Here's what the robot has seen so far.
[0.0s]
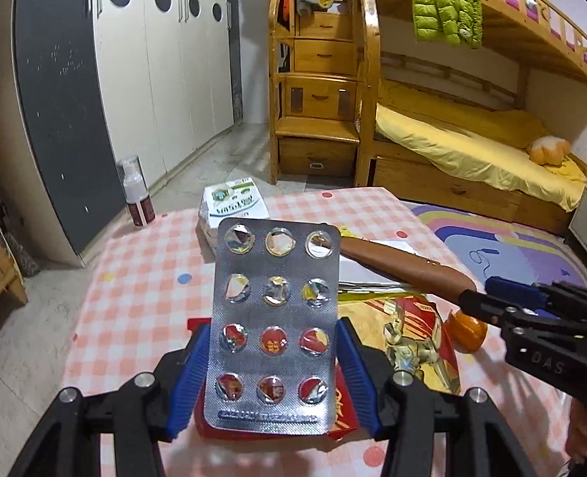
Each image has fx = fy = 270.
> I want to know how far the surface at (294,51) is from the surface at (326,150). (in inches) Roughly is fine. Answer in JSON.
{"value_in": 34}
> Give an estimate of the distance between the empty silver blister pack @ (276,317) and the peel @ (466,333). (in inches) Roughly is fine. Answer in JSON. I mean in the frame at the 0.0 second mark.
{"value_in": 7}
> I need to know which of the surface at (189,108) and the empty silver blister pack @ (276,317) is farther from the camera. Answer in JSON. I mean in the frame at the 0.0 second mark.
{"value": "surface at (189,108)"}
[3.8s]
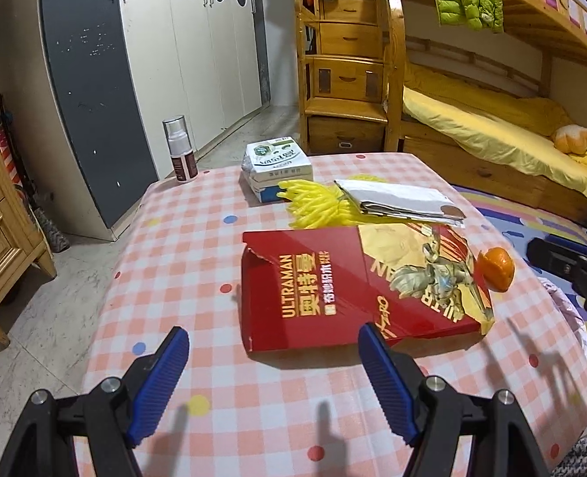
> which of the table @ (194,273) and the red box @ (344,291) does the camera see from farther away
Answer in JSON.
{"value": "table"}
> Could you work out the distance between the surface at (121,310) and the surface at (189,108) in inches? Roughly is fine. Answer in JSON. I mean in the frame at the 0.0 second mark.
{"value_in": 66}
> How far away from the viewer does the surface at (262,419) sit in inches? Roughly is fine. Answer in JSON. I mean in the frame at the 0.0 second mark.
{"value_in": 4}
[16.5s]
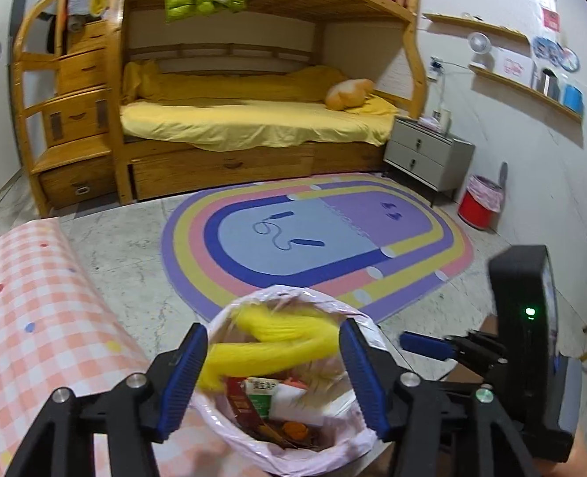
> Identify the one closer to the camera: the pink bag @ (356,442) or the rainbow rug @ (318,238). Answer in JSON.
{"value": "pink bag"}
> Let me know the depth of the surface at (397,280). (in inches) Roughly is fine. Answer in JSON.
{"value_in": 35}
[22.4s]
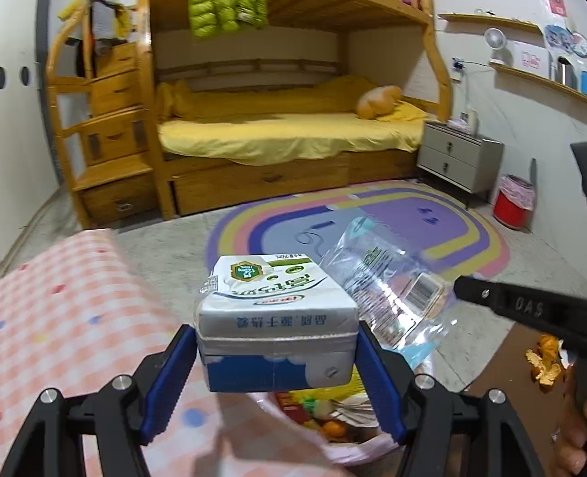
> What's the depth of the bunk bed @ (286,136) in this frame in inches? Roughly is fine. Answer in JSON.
{"value_in": 49}
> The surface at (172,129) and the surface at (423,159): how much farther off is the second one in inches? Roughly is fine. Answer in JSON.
{"value_in": 17}
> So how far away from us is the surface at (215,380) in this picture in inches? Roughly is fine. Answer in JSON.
{"value_in": 4}
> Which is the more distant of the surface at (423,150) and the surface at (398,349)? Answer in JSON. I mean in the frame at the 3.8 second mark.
{"value": "surface at (423,150)"}
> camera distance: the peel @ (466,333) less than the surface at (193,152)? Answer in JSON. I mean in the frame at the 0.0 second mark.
{"value": true}
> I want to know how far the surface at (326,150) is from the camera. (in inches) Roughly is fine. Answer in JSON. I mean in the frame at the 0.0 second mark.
{"value_in": 53}
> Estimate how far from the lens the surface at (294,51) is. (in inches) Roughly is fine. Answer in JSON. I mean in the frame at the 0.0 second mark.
{"value_in": 61}
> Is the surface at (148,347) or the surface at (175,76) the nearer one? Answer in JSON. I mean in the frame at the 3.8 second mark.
{"value": "surface at (148,347)"}
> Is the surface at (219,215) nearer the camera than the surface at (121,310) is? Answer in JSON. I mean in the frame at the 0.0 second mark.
{"value": false}
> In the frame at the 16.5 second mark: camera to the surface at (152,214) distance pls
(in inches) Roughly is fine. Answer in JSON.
{"value_in": 40}
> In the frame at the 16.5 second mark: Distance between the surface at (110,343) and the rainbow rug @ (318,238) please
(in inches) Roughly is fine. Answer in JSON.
{"value_in": 36}
